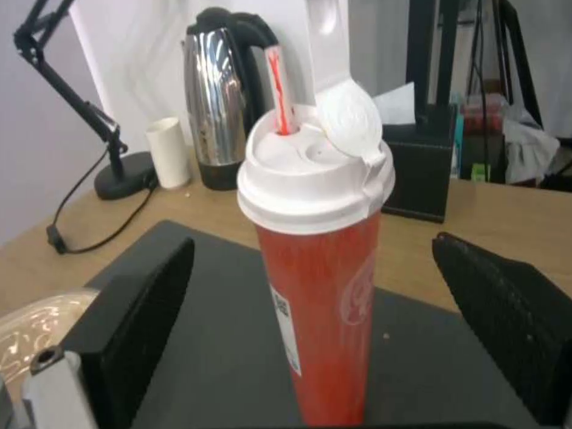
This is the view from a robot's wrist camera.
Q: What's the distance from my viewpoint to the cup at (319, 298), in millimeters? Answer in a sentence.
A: I'd estimate 163 millimetres.
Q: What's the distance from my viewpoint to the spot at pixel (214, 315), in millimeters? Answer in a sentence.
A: I'd estimate 361 millimetres.
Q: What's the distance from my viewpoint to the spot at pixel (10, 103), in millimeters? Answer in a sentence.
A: I'd estimate 835 millimetres.
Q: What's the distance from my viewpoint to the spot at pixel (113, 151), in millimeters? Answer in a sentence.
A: I'd estimate 652 millimetres.
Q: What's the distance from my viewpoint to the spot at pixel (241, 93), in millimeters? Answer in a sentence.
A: I'd estimate 531 millimetres.
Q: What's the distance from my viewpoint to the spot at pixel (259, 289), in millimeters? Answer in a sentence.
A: I'd estimate 379 millimetres.
